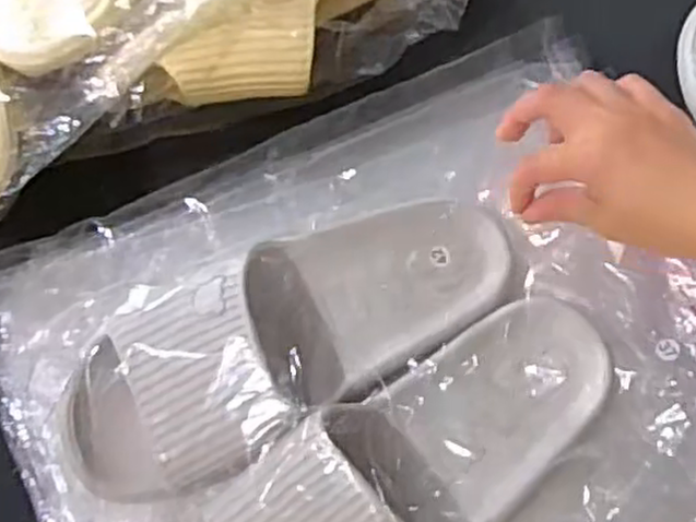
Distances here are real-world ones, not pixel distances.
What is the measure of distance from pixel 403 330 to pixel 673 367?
156 millimetres

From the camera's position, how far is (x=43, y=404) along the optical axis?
44.7cm

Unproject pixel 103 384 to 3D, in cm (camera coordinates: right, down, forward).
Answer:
(-12.3, 6.4, 41.9)

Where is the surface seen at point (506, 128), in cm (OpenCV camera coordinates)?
(9.2, -7.6, 45.7)

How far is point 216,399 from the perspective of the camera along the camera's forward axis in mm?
397

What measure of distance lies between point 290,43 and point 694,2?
0.999 ft

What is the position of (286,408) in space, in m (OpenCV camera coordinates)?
(-0.029, 0.073, 0.390)

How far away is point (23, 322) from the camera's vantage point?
472 mm

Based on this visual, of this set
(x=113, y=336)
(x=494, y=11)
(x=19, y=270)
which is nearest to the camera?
(x=113, y=336)

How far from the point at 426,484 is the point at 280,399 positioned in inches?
3.26

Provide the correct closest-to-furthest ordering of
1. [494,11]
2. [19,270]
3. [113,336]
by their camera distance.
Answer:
[113,336] → [19,270] → [494,11]

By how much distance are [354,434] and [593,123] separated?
0.657 feet

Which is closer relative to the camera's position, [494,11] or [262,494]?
[262,494]

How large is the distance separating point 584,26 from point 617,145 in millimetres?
224

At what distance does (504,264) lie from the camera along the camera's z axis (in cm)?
45.9

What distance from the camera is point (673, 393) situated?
429 millimetres

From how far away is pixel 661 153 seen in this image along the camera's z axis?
1.253 feet

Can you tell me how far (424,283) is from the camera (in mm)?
458

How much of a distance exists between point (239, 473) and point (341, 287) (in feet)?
0.383

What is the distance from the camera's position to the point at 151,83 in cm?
49.2

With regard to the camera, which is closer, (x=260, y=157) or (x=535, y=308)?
(x=535, y=308)

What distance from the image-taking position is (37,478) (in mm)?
457
